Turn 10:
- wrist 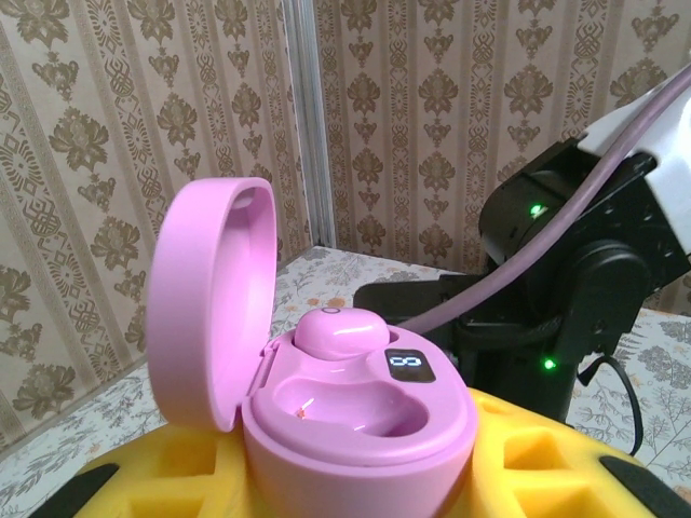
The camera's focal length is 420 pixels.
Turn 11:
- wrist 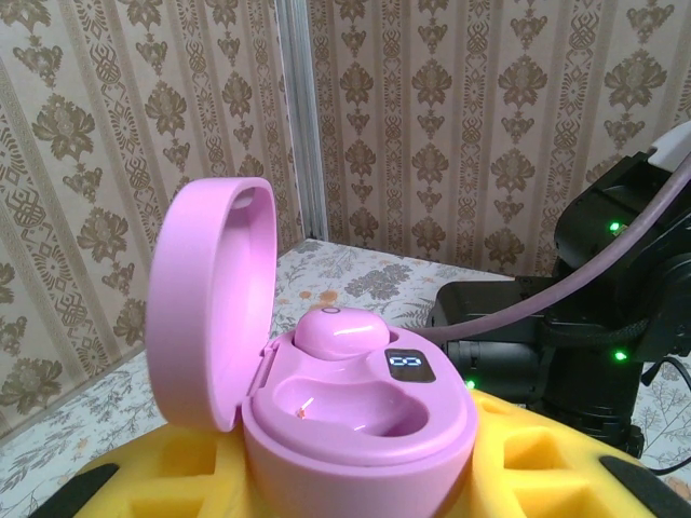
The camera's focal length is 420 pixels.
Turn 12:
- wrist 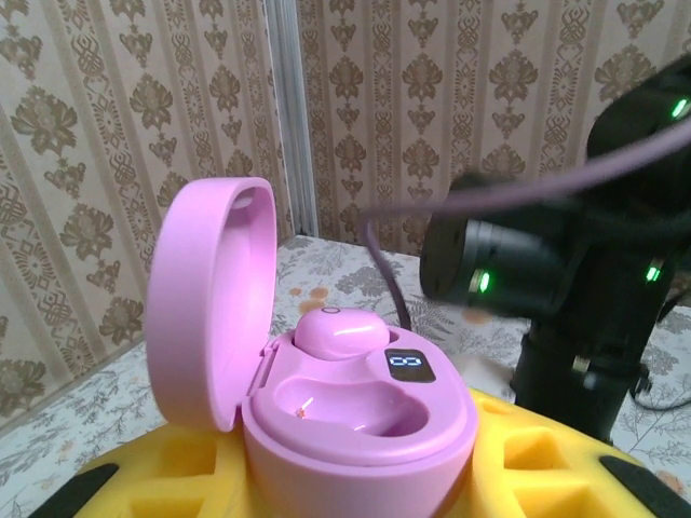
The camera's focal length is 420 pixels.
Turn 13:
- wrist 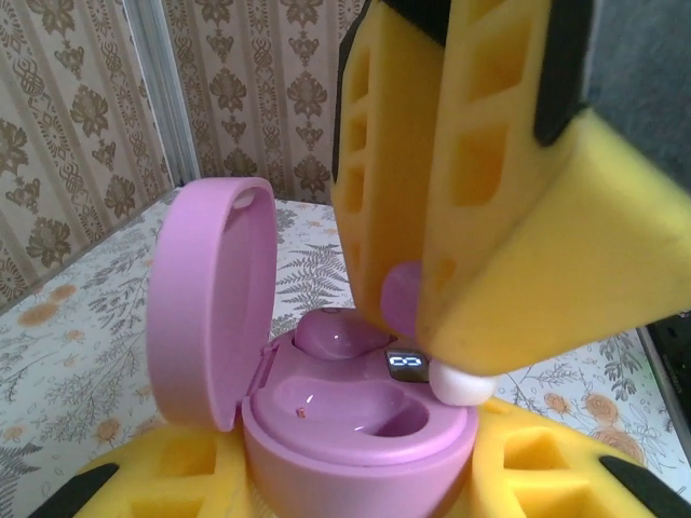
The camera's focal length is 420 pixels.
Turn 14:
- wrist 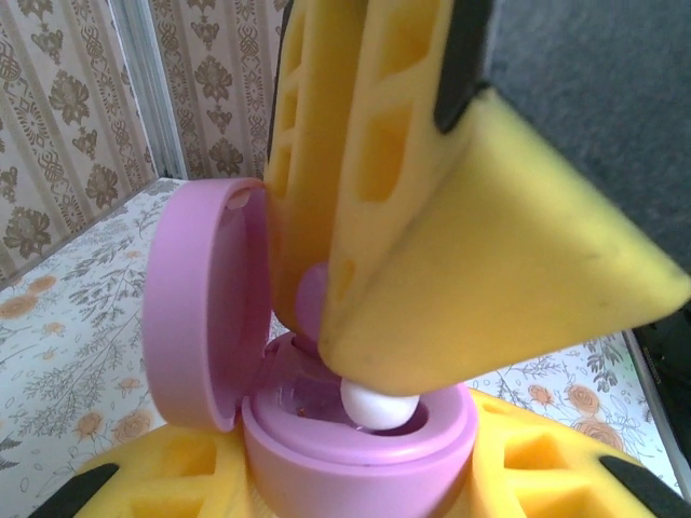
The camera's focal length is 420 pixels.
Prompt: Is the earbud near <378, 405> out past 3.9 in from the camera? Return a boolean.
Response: false

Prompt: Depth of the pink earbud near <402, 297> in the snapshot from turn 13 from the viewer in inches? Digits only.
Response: 2.9

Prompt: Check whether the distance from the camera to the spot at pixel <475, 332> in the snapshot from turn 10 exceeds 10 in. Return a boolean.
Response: false

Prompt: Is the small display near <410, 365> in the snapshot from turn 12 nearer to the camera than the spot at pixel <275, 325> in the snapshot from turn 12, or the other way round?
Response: small display near <410, 365> in the snapshot from turn 12

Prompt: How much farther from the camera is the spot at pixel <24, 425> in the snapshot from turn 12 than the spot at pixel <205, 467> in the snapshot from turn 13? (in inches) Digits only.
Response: 15.4

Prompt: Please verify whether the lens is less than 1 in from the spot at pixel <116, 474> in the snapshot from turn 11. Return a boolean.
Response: false

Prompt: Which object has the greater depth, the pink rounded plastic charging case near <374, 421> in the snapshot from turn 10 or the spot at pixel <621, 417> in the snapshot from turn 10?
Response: spot at pixel <621, 417> in the snapshot from turn 10

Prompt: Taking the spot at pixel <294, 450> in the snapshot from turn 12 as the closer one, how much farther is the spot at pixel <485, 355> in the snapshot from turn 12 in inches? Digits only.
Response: 18.1

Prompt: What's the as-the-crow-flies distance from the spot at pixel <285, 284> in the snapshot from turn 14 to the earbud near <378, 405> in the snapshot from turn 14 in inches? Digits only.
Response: 1.0

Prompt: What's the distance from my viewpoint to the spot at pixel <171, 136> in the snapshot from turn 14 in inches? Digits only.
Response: 29.9

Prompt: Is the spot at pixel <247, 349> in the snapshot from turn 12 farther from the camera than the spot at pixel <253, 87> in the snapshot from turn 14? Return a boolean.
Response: false

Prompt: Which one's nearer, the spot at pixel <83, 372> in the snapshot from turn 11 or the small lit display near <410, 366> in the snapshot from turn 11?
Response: small lit display near <410, 366> in the snapshot from turn 11

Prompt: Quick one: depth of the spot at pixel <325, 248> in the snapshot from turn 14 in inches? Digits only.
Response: 2.9

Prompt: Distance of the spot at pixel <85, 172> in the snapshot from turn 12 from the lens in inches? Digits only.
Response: 20.2

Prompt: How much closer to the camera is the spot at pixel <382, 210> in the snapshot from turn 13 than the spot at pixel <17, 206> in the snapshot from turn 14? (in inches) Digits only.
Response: 18.1

